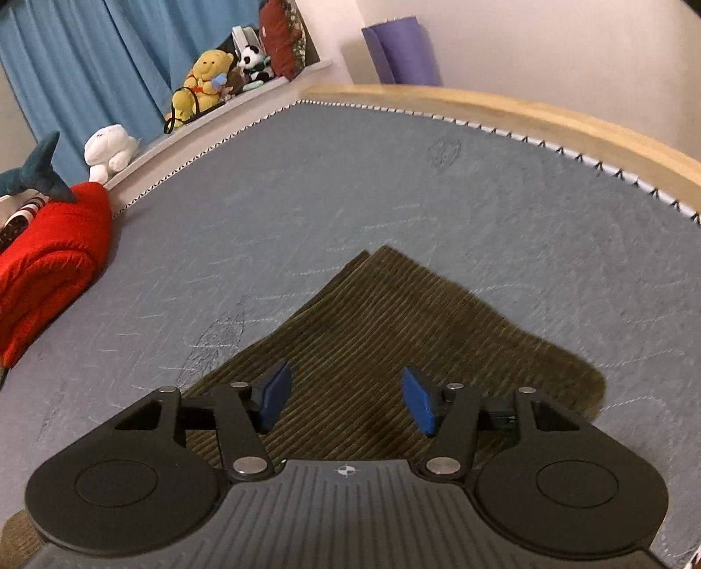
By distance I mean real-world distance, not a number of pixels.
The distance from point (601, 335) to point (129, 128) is 229 cm.
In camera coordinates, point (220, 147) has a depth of 113 cm.
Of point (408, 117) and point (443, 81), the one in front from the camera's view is point (408, 117).
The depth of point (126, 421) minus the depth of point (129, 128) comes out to -143 cm.
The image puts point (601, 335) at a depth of 22 cm.
